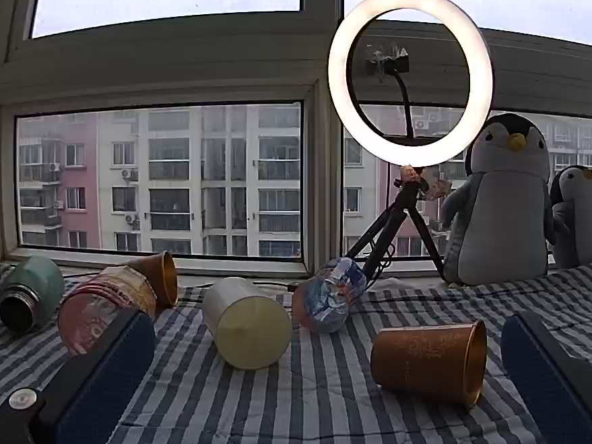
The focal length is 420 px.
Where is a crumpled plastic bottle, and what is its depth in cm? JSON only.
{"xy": [330, 302], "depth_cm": 44.6}
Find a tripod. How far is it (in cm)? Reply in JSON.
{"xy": [399, 212], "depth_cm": 60.5}
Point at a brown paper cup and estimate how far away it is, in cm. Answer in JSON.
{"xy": [428, 362], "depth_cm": 28.5}
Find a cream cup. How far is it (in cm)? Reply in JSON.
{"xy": [247, 333], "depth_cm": 35.3}
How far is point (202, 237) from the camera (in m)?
0.752
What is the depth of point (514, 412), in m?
0.263
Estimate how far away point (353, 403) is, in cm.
29.9
